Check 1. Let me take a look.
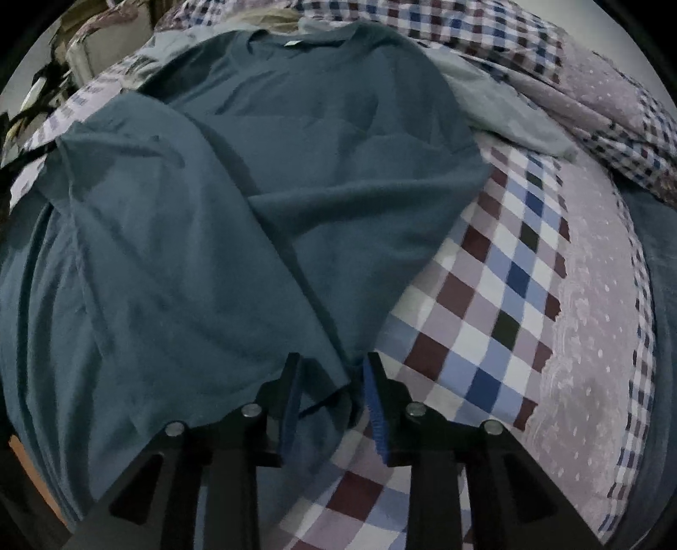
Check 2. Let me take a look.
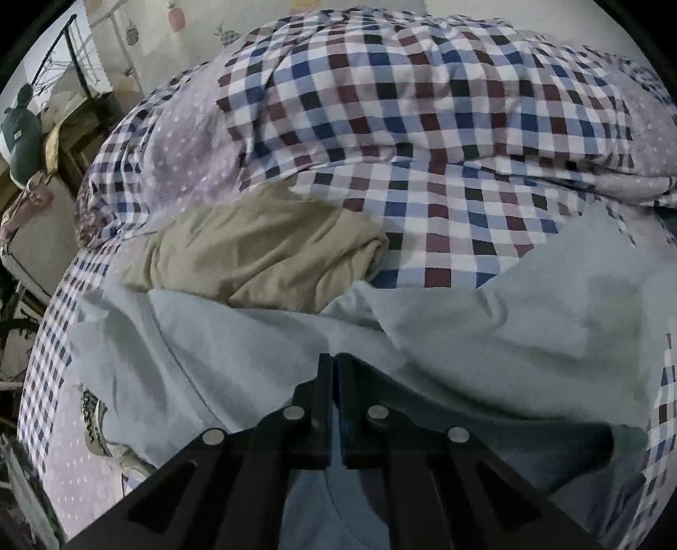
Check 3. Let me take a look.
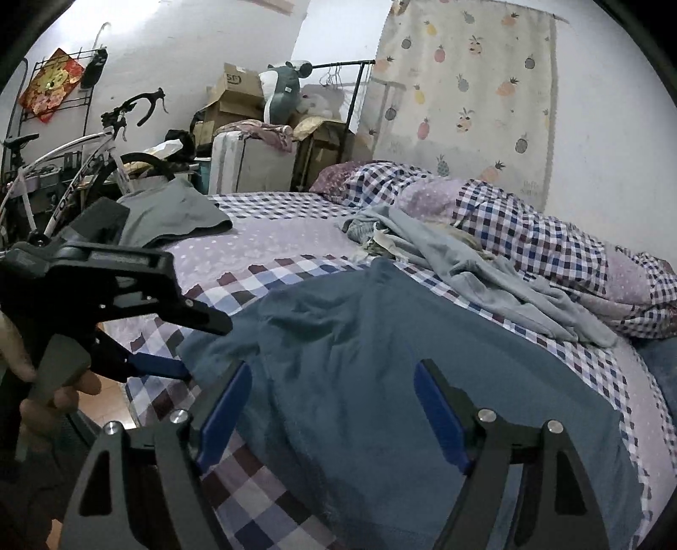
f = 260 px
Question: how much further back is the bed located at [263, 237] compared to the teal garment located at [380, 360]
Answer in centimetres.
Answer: approximately 22.4cm

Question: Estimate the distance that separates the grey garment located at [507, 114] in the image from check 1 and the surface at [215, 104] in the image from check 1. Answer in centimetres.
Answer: approximately 34.9cm

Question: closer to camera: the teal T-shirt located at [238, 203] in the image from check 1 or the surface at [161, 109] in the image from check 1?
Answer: the teal T-shirt located at [238, 203] in the image from check 1

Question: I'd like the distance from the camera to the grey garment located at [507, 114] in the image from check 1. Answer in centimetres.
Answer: approximately 22.1cm

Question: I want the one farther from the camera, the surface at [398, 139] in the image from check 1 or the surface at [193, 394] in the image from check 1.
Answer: the surface at [398, 139] in the image from check 1

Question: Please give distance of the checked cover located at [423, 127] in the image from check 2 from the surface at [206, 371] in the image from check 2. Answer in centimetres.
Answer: approximately 35.5cm

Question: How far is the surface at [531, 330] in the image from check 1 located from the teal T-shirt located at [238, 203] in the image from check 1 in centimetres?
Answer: approximately 23.2cm

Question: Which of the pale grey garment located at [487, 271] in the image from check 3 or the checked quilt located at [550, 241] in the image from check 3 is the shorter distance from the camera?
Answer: the pale grey garment

